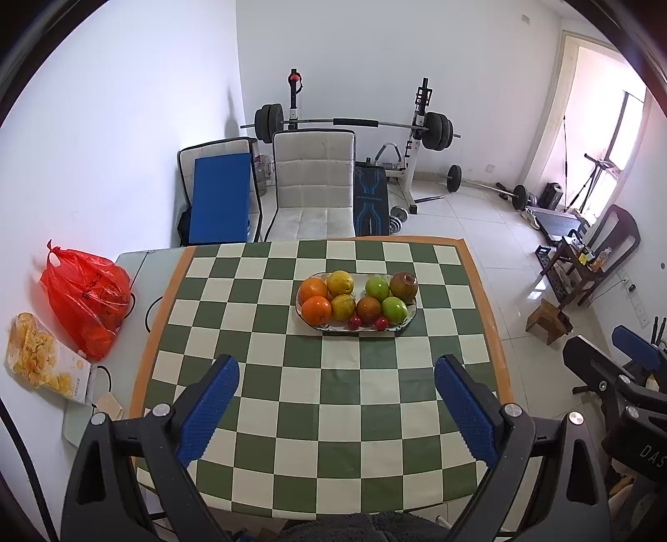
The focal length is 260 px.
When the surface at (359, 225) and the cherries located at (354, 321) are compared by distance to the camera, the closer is the cherries located at (354, 321).
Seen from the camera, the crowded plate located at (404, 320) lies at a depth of 0.54 m.
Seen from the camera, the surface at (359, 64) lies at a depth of 1.49 m.
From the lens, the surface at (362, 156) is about 2.17 m away.
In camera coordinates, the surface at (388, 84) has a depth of 1.62 m.
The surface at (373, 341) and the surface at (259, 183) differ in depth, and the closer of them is the surface at (373, 341).
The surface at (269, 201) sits 2.08 m from the camera.
